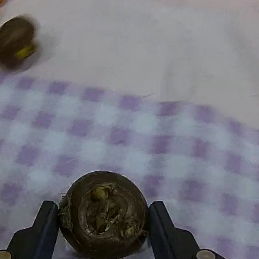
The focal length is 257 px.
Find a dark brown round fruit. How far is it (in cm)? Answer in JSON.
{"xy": [104, 217], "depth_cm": 10.0}
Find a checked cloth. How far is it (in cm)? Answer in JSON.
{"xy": [187, 151], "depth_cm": 14.3}
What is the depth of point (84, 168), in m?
0.147
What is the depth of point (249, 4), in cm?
21.8
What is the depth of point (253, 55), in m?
0.180
